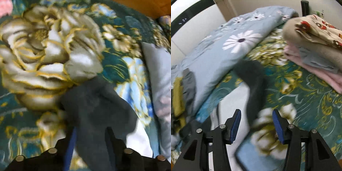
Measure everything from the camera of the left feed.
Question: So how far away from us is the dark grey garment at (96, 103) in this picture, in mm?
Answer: 167 millimetres.

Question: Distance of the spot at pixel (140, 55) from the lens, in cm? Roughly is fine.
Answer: 30 centimetres.

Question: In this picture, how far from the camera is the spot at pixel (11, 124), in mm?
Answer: 117 millimetres.

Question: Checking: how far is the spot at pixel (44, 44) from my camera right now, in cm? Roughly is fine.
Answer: 17 centimetres.

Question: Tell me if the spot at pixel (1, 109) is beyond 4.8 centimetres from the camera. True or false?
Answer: True.

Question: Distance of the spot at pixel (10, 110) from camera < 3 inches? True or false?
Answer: False.

